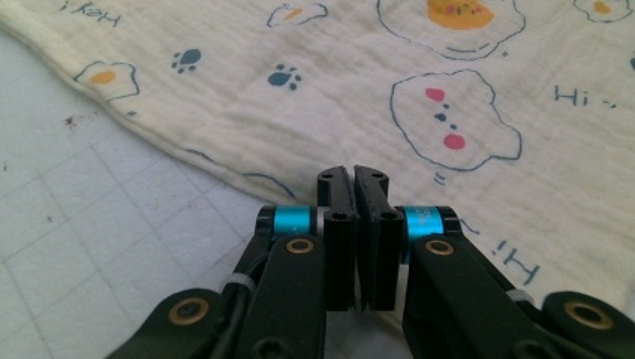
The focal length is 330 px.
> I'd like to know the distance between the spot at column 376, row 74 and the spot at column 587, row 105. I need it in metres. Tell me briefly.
The distance is about 0.096 m.
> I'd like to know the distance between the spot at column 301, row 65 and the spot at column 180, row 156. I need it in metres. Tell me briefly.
The distance is about 0.070 m.
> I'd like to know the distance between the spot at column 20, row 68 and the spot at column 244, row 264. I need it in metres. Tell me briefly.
The distance is about 0.158 m.
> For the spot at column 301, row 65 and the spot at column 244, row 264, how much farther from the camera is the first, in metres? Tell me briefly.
About 0.081 m.
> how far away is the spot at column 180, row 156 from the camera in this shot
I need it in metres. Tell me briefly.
Roughly 0.126 m.
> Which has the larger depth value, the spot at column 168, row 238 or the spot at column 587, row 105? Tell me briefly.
The spot at column 587, row 105 lies farther out.
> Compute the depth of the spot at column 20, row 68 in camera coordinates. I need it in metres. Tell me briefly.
Maybe 0.148 m.
